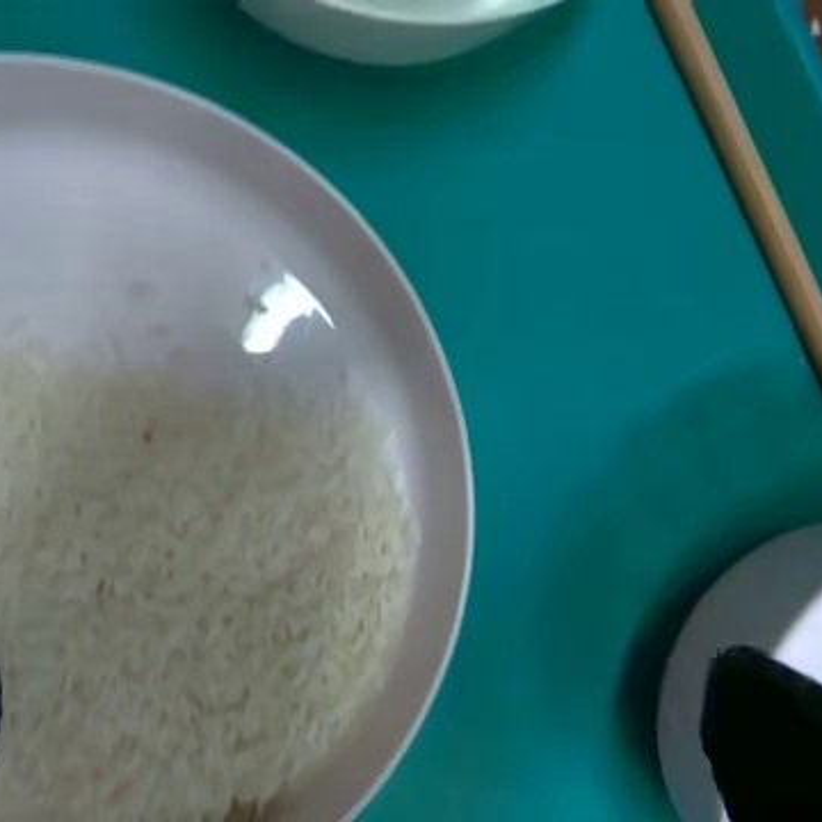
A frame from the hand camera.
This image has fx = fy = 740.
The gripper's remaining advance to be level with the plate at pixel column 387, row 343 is 8.8cm.
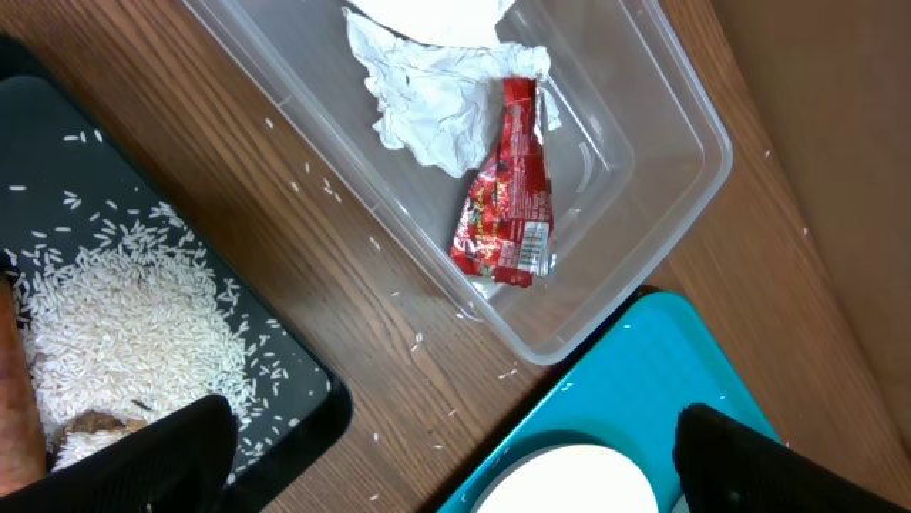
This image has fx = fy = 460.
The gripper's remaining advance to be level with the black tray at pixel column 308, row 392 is 16.0cm.
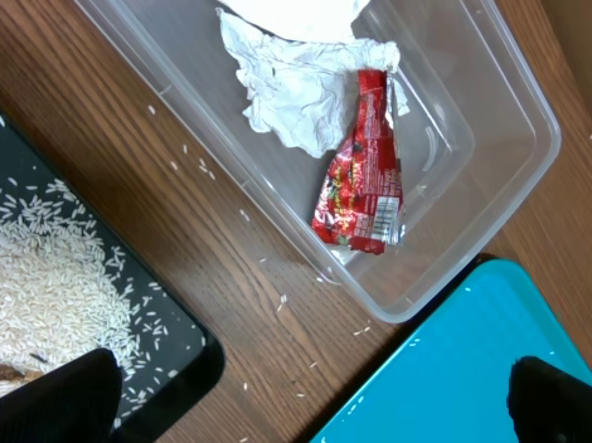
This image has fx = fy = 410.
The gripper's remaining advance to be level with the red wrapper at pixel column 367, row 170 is 22.9cm.
